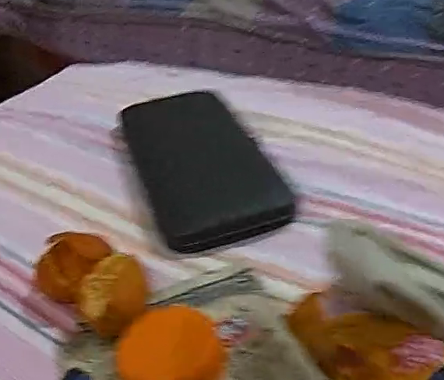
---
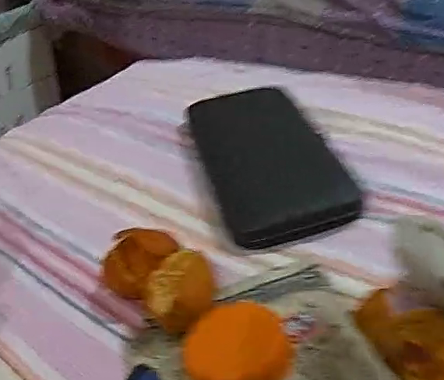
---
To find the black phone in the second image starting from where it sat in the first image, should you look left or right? right
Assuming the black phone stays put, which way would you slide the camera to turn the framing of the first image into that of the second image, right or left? left
